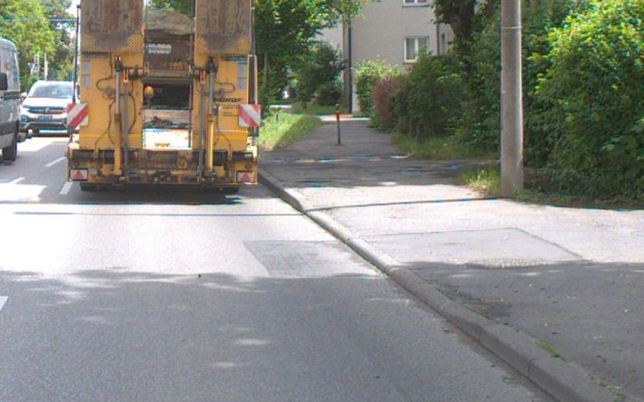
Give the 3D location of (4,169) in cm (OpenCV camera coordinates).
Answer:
(-565, -51, 2309)

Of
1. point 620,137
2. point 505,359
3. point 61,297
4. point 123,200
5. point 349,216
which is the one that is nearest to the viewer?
point 505,359

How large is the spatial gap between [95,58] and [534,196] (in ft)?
18.8

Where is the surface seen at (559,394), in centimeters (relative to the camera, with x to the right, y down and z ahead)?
(119, 92, 694)

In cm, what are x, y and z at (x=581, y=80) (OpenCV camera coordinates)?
(324, -145, 1694)

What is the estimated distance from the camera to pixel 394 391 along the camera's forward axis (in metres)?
6.96

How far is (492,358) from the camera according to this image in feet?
25.7

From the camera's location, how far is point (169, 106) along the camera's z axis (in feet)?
82.4

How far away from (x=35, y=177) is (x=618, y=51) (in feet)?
31.7

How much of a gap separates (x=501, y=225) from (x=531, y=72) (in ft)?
18.8

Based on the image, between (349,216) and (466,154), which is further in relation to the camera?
(466,154)

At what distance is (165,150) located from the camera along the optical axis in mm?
17036

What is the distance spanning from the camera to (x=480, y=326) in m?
8.49

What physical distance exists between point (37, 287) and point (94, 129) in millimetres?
6875

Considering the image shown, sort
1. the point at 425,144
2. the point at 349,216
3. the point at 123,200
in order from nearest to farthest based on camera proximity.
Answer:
the point at 349,216 < the point at 123,200 < the point at 425,144

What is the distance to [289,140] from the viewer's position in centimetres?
3166

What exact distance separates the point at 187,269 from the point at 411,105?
19269mm

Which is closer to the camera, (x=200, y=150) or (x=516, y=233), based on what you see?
(x=516, y=233)

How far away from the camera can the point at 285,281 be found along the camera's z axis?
10.7 metres

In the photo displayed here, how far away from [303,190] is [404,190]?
58.6 inches

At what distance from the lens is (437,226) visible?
1405cm

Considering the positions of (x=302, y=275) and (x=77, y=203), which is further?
(x=77, y=203)

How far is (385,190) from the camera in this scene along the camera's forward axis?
1794cm
